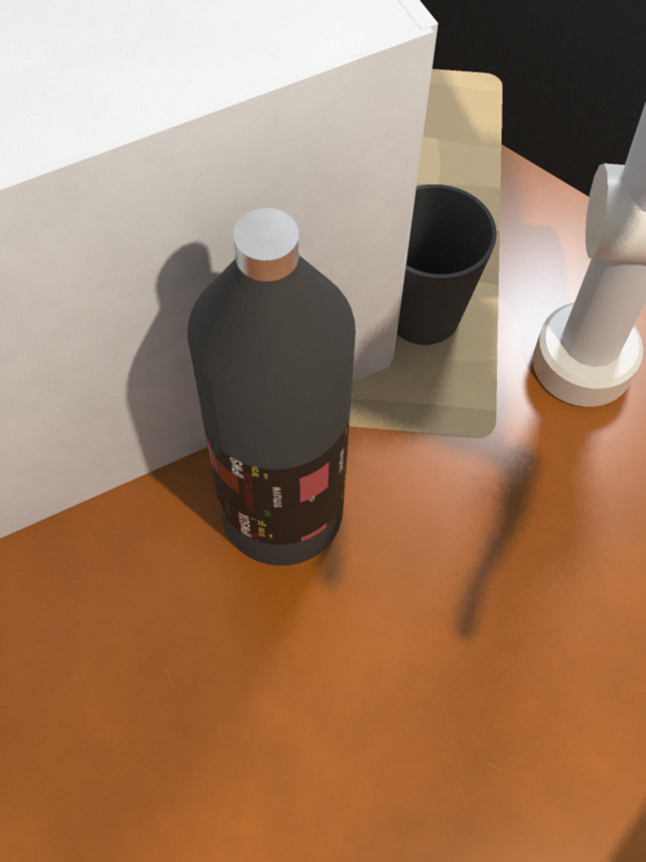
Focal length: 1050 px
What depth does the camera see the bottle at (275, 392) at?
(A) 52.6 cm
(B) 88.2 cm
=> (A) 52.6 cm
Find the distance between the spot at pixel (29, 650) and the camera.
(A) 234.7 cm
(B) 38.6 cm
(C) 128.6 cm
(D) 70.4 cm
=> (D) 70.4 cm
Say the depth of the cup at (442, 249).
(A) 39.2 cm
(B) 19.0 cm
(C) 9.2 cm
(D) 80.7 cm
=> (D) 80.7 cm
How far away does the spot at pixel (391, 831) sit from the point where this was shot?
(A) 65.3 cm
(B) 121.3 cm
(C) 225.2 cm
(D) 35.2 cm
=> (A) 65.3 cm
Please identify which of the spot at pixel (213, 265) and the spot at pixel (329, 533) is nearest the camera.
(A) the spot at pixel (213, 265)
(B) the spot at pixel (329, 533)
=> (A) the spot at pixel (213, 265)
